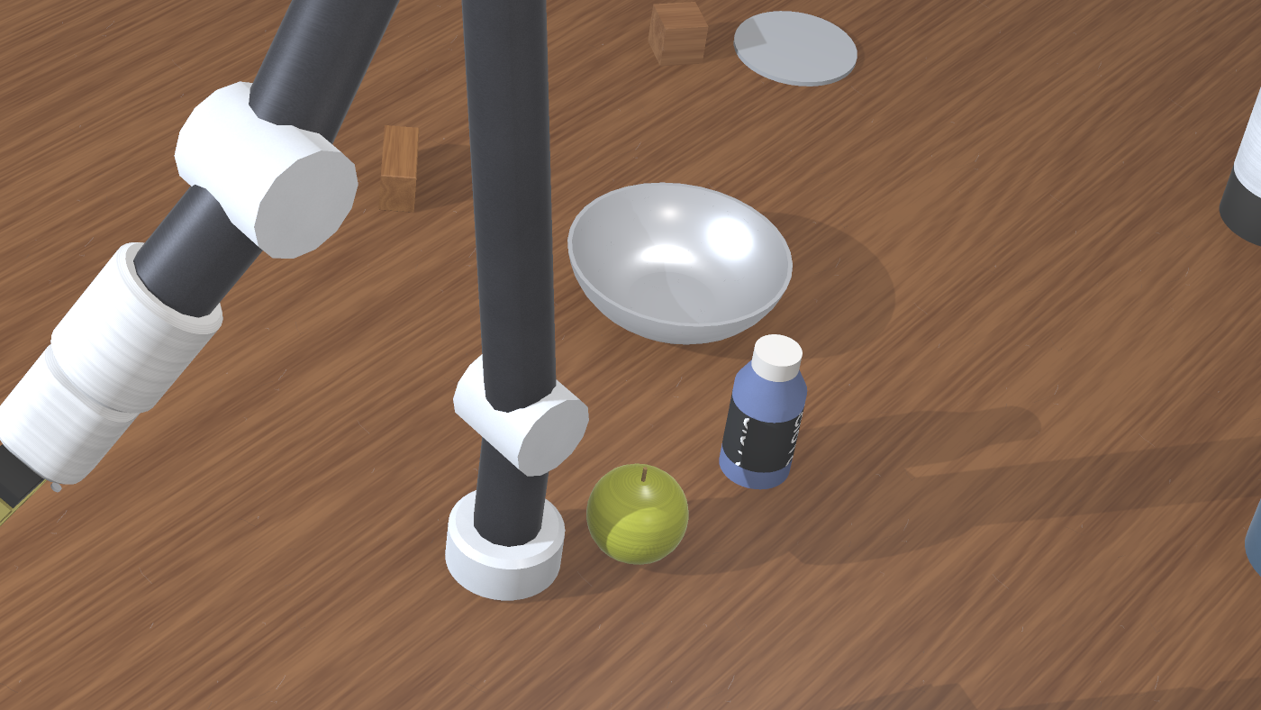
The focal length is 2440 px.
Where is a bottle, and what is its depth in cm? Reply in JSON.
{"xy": [765, 415], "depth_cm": 152.0}
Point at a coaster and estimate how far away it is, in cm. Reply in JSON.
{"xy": [795, 49], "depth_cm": 194.0}
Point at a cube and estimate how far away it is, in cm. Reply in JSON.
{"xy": [677, 33], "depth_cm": 189.0}
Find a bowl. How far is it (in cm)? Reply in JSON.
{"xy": [678, 261], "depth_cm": 171.8}
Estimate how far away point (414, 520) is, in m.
1.505
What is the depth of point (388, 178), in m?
1.712
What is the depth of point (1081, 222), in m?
1.819
